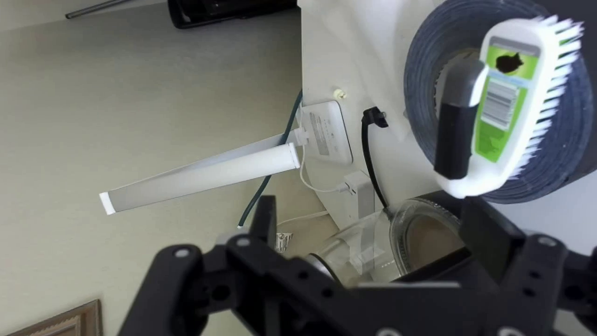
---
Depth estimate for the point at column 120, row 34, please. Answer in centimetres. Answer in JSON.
{"result_cm": 144.9}
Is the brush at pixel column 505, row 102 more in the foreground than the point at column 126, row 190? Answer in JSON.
{"result": true}
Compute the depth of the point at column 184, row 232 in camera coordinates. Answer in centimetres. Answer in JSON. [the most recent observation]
{"result_cm": 74.0}
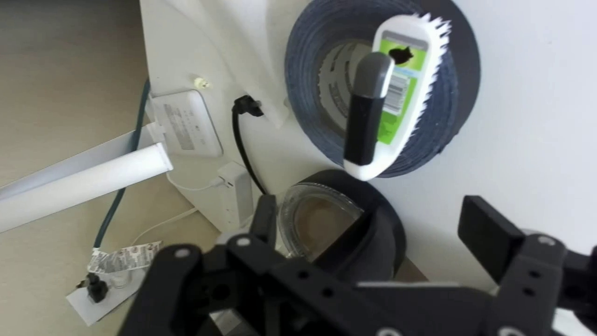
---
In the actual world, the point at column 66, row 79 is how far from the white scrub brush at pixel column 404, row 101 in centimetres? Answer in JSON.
{"result_cm": 102.0}
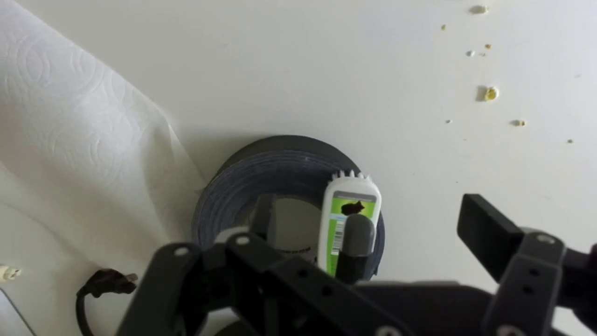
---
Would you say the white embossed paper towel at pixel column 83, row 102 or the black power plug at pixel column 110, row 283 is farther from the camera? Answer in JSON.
{"result": "black power plug"}
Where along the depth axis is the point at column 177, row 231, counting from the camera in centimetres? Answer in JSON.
{"result_cm": 29.0}
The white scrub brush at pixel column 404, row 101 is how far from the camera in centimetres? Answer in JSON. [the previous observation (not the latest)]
{"result_cm": 21.4}
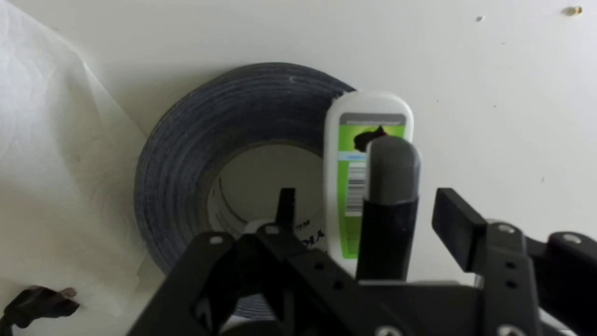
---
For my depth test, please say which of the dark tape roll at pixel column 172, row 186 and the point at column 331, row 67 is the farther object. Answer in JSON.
{"result": "point at column 331, row 67"}
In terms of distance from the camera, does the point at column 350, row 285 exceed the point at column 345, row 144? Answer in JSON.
{"result": false}
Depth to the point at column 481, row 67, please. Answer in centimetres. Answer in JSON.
{"result_cm": 21.9}
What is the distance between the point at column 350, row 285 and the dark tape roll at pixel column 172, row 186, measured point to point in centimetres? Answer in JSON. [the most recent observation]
{"result_cm": 12.6}
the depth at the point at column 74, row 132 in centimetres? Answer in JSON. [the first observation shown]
{"result_cm": 99.6}
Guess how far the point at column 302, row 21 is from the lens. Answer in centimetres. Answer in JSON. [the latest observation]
{"result_cm": 20.2}
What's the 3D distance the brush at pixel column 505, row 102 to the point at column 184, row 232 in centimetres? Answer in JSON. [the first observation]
{"result_cm": 68.2}
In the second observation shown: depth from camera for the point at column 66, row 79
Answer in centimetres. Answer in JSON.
{"result_cm": 92.9}
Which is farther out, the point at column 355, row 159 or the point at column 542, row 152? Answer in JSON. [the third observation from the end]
{"result": "point at column 542, row 152"}
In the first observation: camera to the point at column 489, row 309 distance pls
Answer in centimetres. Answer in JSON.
{"result_cm": 7.6}
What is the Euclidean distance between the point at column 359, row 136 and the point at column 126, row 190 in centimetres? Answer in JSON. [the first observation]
{"result_cm": 36.1}
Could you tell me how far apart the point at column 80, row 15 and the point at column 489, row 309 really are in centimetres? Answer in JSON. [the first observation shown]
{"result_cm": 198.1}
